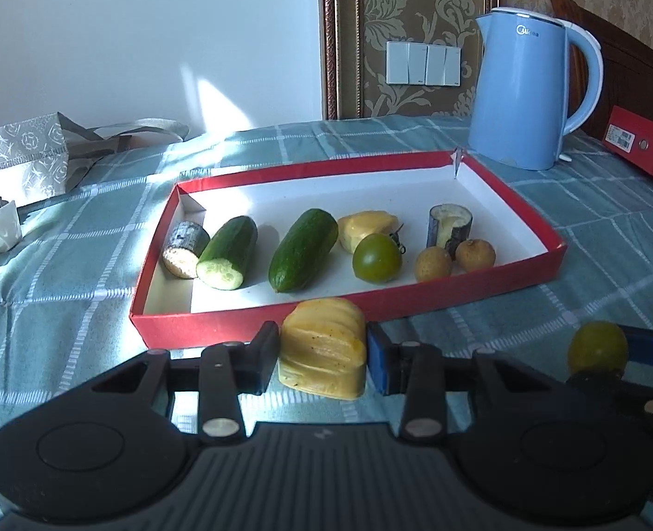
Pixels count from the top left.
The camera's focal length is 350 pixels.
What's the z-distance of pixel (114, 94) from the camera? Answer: 56.8 centimetres
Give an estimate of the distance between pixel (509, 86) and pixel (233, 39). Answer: 51.7 centimetres
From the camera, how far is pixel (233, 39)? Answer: 56.2 centimetres
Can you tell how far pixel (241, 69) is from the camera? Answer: 60.7 centimetres
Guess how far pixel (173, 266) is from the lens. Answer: 24.5 centimetres
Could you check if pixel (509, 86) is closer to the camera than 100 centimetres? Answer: Yep
